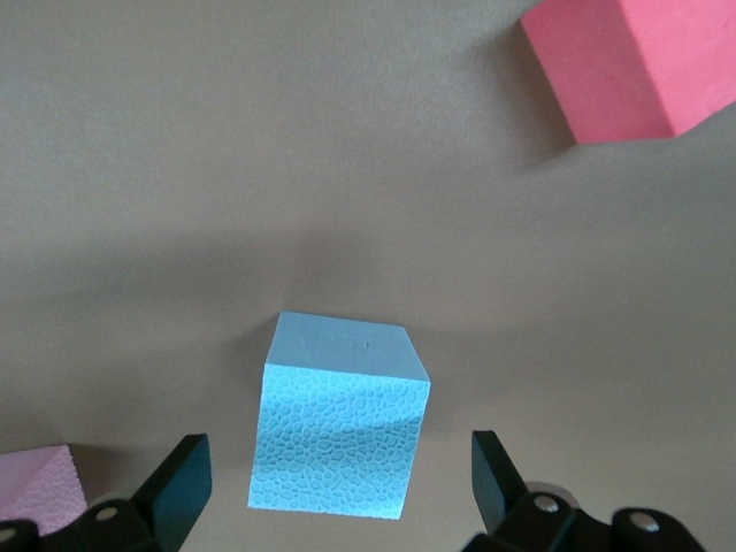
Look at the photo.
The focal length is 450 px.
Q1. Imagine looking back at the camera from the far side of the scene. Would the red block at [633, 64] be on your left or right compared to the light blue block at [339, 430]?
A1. left

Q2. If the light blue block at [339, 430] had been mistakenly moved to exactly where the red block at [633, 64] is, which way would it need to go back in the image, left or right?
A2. left

